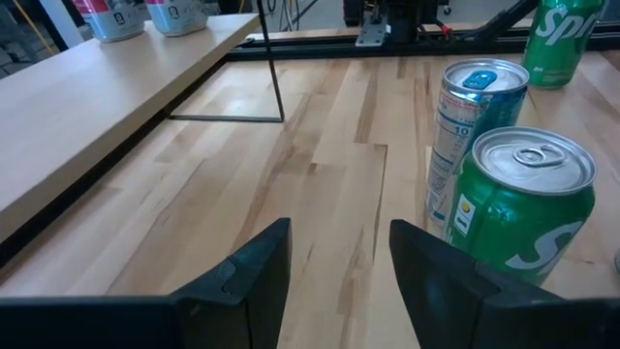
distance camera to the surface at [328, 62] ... 59.8 centimeters
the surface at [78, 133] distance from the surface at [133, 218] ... 17.4 centimeters
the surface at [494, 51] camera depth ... 53.5 centimeters
